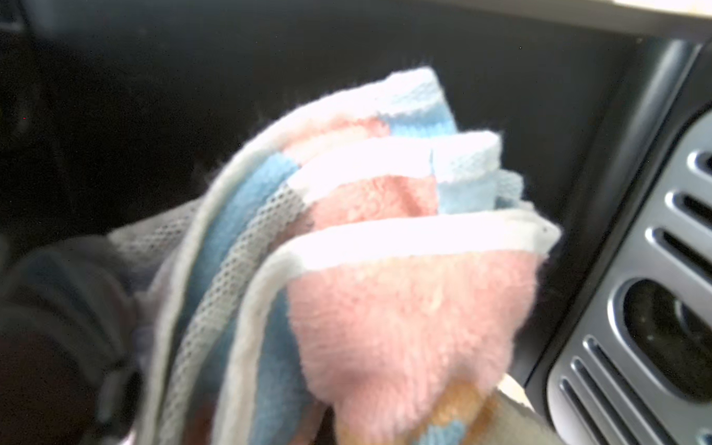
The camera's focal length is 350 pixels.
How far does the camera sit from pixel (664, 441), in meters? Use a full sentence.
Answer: In this image, the depth of pixel (664, 441) is roughly 0.097 m.
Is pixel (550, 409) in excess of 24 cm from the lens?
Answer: Nope.
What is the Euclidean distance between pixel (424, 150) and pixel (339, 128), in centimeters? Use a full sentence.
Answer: Measured in 3D, the distance from pixel (424, 150) to pixel (339, 128) is 1.8 cm.
